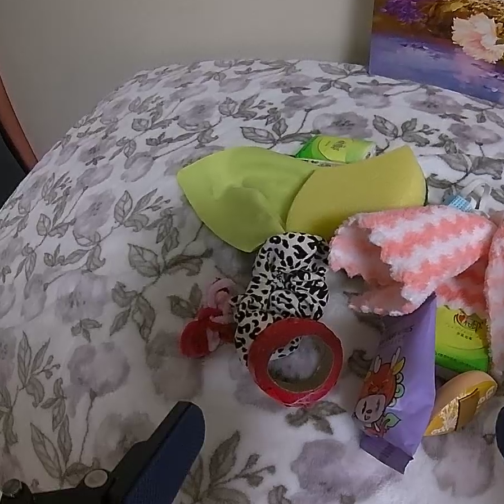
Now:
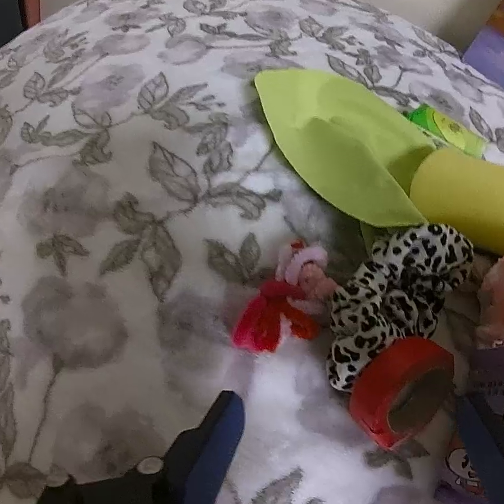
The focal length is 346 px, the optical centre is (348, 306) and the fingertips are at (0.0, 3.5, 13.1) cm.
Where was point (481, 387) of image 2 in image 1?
[381, 345]
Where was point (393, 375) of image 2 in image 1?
[267, 348]
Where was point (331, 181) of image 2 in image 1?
[233, 229]
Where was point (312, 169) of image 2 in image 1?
[223, 226]
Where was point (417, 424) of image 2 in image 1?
[320, 386]
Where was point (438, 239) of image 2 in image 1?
[281, 245]
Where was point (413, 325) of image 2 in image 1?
[295, 311]
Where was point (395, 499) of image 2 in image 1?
[320, 452]
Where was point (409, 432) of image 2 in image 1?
[311, 392]
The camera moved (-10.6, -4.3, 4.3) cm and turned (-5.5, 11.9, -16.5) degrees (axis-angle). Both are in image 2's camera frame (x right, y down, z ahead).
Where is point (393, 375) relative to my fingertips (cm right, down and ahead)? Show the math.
In image 1: (267, 348)
Lens distortion: small
Corrected for the turn = (267, 348) rotated by (5.5, -11.9, 16.5) degrees = (183, 280)
Disparity in x = 183 - 393 = -210 px
Pixels from centre = 183 - 348 = -165 px
Depth = (focal length * move right - pixels from centre * move ahead) / disparity = (346 * (-10.6) - (-165) * 4.3) / (-210) = (-3667.6 - (-709.5)) / (-210) = -2958.1 / (-210) = 14.1 cm
Right of the camera = (x - centre x) * depth / focal length = (393 - 348) * 14.1 / 346 = 1.8 cm
Down from the camera = (y - centre y) * depth / focal length = (375 - 306) * 14.1 / 346 = 2.8 cm
From the fingertips = (right, down, depth) - fingertips = (1.8, 2.8, 14.1) - (0.0, 3.5, 13.1) = (1.8, -0.7, 1.0) cm
Between the fingers? maybe
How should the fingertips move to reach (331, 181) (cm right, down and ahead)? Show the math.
In image 1: (233, 229)
Lens distortion: small
Corrected for the turn = (233, 229) rotated by (5.5, -11.9, 16.5) degrees = (178, 140)
Disparity in x = 178 - 331 = -153 px
Pixels from centre = 178 - 348 = -170 px
Depth = (focal length * move right - pixels from centre * move ahead) / disparity = (346 * (-10.6) - (-170) * 4.3) / (-153) = (-3667.6 - (-731)) / (-153) = -2936.6 / (-153) = 19.2 cm
Right of the camera: about -1.0 cm
Down from the camera: about -7.3 cm
From the fingertips = (right, down, depth) - fingertips = (-1.0, -7.3, 19.2) - (0.0, 3.5, 13.1) = (-1.0, -10.8, 6.1) cm
Between the fingers? no
